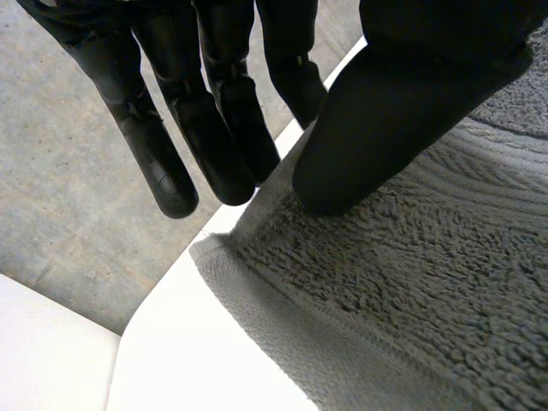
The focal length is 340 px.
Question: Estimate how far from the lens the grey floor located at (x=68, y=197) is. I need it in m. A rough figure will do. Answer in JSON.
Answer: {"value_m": 0.51}

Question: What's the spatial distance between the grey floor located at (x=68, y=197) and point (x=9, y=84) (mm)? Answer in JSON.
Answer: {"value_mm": 169}

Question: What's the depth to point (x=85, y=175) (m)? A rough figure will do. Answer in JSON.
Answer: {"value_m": 0.52}

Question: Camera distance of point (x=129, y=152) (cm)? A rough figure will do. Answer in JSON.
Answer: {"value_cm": 53}

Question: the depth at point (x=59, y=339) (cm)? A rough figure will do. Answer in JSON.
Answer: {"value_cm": 47}

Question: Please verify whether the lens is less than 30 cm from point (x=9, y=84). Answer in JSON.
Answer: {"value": false}

